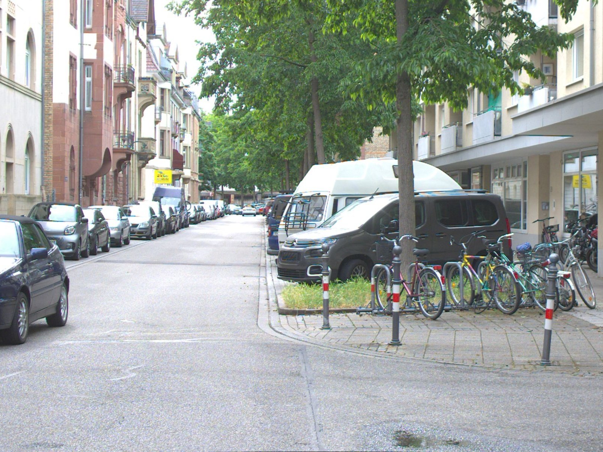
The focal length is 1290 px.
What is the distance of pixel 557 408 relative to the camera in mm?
9651

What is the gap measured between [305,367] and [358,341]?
274cm

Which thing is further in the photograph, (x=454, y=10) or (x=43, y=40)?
(x=43, y=40)

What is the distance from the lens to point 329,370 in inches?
451

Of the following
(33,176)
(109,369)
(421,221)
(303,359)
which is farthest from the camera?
(33,176)

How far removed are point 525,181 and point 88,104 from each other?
22916mm

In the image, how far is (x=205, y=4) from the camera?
141 ft

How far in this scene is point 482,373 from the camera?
11665 millimetres

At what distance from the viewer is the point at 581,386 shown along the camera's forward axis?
10874 mm

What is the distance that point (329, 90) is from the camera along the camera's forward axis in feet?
139

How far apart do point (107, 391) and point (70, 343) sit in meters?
3.93

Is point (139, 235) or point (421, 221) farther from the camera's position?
point (139, 235)

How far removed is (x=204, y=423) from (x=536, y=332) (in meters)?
7.53

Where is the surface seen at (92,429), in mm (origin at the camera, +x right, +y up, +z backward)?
(-1323, -1286, -8209)

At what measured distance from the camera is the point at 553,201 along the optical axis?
124 ft

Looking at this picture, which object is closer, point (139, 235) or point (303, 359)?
point (303, 359)

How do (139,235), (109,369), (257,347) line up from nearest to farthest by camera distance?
(109,369), (257,347), (139,235)

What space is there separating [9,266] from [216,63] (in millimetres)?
27856

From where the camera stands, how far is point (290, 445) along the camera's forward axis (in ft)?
25.5

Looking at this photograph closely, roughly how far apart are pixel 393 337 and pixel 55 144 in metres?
40.7

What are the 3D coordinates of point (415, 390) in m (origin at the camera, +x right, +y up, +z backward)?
(0.91, -1.31, -10.35)

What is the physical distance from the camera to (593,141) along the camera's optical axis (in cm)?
3188

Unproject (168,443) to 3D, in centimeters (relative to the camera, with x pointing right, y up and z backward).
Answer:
(-81, -131, -787)
